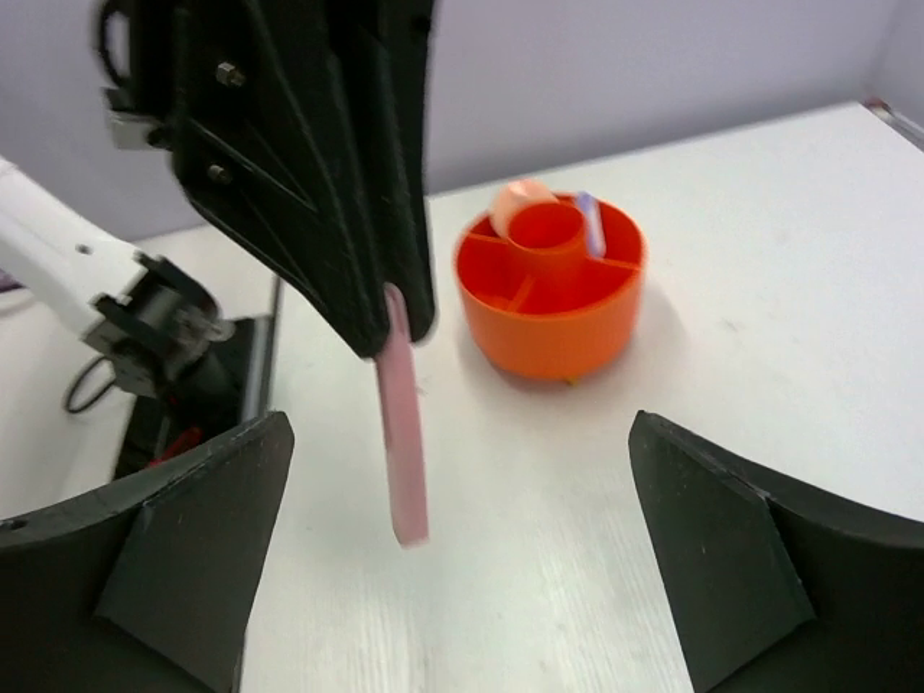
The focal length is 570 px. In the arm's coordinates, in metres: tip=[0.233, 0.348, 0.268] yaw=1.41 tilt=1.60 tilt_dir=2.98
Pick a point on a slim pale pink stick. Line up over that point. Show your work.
Slim pale pink stick: pixel (396, 360)
Where the gripper would land: (521, 673)
Error right in the image ~ -0.014 m
Error up in the image ~ 0.012 m
Image right, in the arm's axes = (cos(yaw), sin(yaw)) = (cos(1.41), sin(1.41)) = (0.160, 0.987)
Image up, in the arm's axes = (-sin(yaw), cos(yaw)) = (-0.987, 0.160)
Move = error right * image right + error up * image up = -0.014 * (0.160, 0.987) + 0.012 * (-0.987, 0.160) = (-0.014, -0.012) m
Goal = tip + move = (0.233, 0.348) + (-0.014, -0.012) = (0.219, 0.336) m
Distance to move = sqrt((-0.014)**2 + (-0.012)**2) = 0.018 m
Lined up before the move (within 0.02 m)? 0.018 < 0.02, so yes
